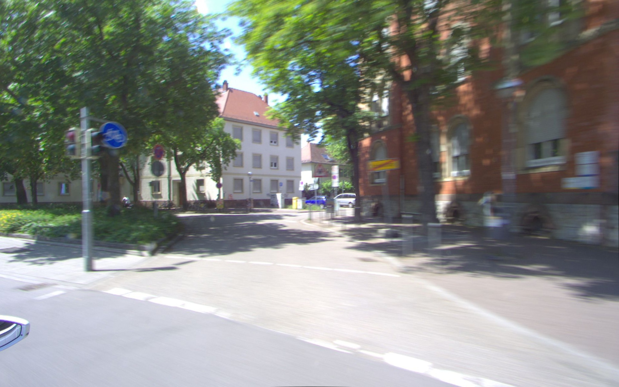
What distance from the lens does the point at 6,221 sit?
12.1 m

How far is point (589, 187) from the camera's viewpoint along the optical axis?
27.0ft

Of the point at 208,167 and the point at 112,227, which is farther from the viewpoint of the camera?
the point at 208,167

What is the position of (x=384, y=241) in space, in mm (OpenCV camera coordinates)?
(2411, 1292, 10222)

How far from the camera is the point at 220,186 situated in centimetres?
3120

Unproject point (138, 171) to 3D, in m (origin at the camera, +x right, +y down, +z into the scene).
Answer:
(-19.70, -3.11, 36.44)

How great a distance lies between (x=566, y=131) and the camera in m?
8.83

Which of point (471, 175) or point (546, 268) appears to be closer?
point (546, 268)

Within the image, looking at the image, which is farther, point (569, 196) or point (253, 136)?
point (253, 136)

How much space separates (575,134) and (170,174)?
39.9 meters

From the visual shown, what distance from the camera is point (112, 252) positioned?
909cm

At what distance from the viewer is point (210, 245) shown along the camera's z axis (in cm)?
1029

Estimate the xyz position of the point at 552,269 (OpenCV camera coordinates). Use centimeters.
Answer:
(458, 127, 597)

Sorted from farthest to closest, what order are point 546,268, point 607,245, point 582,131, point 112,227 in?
point 112,227 > point 582,131 > point 607,245 > point 546,268

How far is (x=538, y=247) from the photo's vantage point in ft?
27.0

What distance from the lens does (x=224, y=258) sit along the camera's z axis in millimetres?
8073

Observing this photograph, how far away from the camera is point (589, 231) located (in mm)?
8138

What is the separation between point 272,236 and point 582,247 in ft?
30.5

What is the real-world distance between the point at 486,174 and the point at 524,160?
194 cm

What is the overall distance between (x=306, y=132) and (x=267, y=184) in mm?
21472

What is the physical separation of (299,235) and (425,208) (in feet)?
15.6

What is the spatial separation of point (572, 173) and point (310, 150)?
48.3m

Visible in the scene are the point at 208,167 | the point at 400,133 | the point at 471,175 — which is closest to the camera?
the point at 471,175
